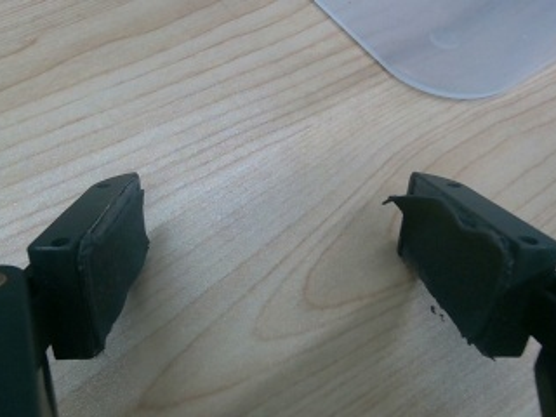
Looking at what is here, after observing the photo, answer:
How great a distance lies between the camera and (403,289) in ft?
0.35

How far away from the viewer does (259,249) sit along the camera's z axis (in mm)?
106

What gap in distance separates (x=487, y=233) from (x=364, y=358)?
46 millimetres

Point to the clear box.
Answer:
[471,42]

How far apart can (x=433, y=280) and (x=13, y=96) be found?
138 mm

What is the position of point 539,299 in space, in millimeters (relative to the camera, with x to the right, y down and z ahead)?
(45, 16, 68)

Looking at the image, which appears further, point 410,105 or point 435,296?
point 410,105

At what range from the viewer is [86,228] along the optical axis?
0.07 meters

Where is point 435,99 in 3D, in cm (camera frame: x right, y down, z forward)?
(5.4, -3.8, 13.5)

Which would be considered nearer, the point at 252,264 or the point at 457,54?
the point at 252,264

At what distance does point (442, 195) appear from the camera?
0.274 ft

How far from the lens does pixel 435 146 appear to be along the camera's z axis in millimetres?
127

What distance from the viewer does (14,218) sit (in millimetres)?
103

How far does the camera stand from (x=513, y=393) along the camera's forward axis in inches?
3.86

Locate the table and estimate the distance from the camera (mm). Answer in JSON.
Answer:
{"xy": [226, 105], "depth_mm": 125}

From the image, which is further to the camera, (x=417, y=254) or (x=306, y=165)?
(x=306, y=165)

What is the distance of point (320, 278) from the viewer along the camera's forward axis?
10.5 centimetres

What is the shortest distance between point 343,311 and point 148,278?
0.05 m
